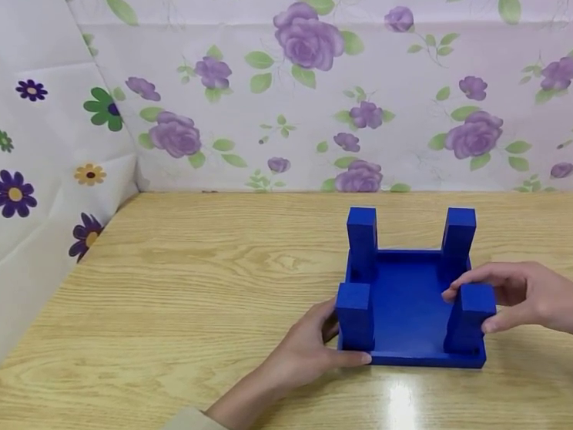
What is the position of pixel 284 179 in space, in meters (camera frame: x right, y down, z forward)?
(-0.001, -0.067, 0.655)

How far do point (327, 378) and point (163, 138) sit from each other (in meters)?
0.458

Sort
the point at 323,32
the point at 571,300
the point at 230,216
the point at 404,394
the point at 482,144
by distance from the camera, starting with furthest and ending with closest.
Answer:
the point at 230,216 → the point at 482,144 → the point at 323,32 → the point at 404,394 → the point at 571,300

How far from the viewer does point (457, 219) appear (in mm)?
406

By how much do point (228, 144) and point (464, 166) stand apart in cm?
37.6

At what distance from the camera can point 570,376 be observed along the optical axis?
0.361 metres

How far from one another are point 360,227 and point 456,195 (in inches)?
10.59

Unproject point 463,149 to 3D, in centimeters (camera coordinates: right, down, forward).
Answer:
(27.6, -11.6, 55.4)

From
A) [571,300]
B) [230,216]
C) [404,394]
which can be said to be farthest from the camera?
[230,216]

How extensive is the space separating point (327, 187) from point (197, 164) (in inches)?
8.50

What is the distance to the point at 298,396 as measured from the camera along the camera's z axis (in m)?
0.415

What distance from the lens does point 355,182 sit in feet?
2.082

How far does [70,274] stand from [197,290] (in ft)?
0.640

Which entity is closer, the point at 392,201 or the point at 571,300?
the point at 571,300

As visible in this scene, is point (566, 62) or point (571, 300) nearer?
point (571, 300)

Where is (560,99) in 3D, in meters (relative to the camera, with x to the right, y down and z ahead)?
(0.371, -0.177, 0.458)

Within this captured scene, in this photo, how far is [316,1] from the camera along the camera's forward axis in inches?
17.86

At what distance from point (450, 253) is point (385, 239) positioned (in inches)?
4.67

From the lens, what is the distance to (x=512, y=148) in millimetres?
532

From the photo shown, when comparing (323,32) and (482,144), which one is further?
(482,144)

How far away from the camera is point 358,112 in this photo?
54.4 cm

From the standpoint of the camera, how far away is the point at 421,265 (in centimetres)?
49.6

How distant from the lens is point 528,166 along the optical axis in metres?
0.545
